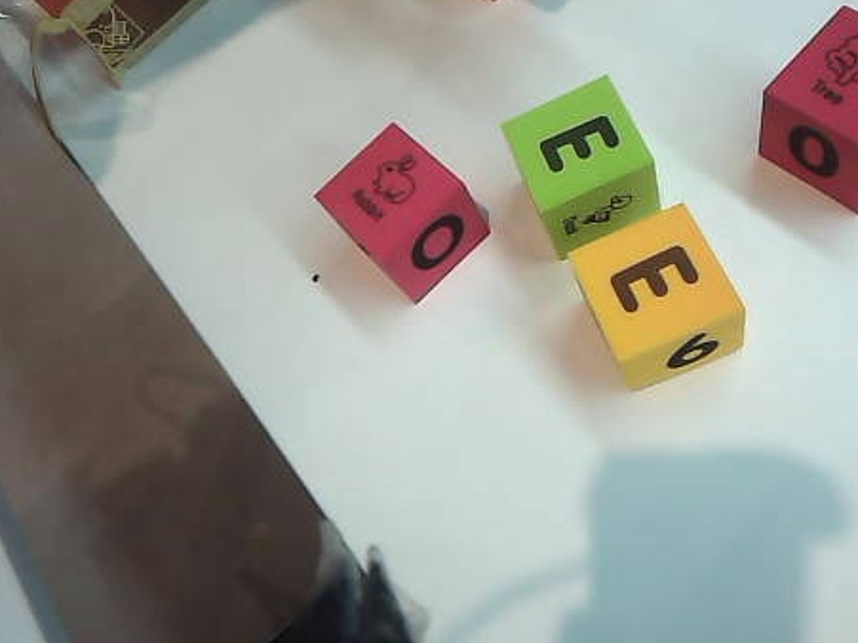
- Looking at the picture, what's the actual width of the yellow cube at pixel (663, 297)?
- Around 2.0 inches
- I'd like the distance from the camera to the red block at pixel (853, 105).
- Around 13.2 inches
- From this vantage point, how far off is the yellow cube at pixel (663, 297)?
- Around 12.8 inches
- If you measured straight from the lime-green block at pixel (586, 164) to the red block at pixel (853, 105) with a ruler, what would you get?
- Around 4.1 inches
